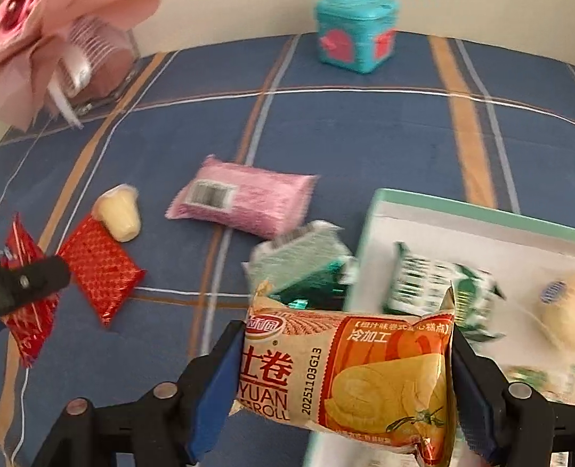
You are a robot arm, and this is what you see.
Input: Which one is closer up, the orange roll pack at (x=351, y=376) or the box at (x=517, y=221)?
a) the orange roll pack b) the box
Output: a) the orange roll pack
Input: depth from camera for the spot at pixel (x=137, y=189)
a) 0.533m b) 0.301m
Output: b) 0.301m
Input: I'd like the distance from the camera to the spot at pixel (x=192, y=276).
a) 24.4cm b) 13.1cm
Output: a) 24.4cm
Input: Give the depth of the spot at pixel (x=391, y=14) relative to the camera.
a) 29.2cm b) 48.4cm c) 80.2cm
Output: a) 29.2cm
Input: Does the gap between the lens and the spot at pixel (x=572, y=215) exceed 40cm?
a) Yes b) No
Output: b) No
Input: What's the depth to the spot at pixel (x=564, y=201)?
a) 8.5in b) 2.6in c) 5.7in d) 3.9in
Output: a) 8.5in
